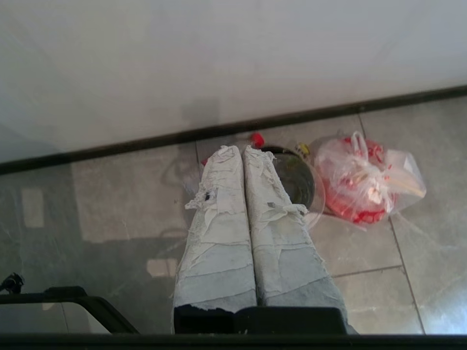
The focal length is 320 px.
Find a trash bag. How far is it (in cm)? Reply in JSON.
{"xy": [373, 185], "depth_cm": 61.8}
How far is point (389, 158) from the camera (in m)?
0.644
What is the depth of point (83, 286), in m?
0.697
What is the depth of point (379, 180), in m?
0.618
